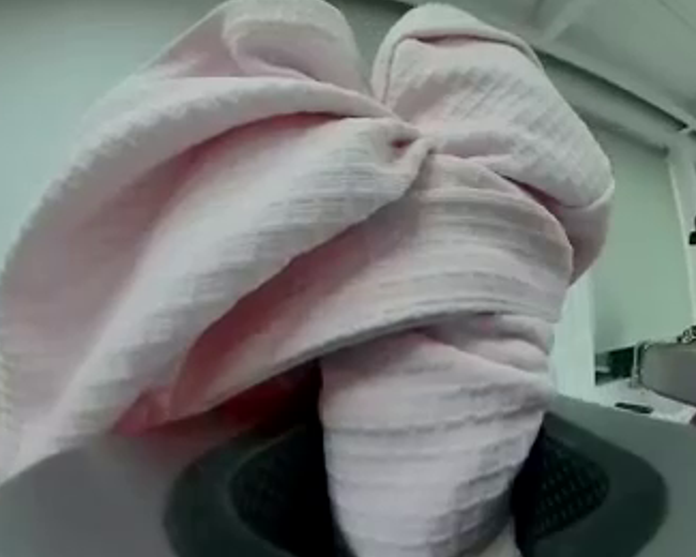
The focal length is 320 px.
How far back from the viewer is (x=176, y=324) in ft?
0.244

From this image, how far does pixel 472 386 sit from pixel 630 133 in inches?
111.74

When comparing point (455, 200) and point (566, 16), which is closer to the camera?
point (455, 200)

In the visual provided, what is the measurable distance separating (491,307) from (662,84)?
2950mm

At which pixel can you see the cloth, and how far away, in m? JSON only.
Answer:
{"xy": [345, 243], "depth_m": 0.073}

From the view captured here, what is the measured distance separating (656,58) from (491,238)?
2.664m

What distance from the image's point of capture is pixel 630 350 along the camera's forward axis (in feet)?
4.945

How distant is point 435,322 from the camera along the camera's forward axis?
0.068 metres

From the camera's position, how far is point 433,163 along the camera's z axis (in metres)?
0.072

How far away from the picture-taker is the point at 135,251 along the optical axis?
87 millimetres

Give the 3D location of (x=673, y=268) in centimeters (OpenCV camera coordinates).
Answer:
(239.1, 2.3, 168.6)

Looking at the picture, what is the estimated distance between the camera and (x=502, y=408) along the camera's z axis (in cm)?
6.5

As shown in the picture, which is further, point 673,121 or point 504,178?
point 673,121

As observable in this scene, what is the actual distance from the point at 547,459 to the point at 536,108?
9.4cm

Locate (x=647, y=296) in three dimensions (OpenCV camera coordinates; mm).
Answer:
(1942, 197, 1593)

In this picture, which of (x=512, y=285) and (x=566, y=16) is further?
(x=566, y=16)

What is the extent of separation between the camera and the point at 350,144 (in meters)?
0.069

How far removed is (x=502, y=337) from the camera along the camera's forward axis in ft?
0.220
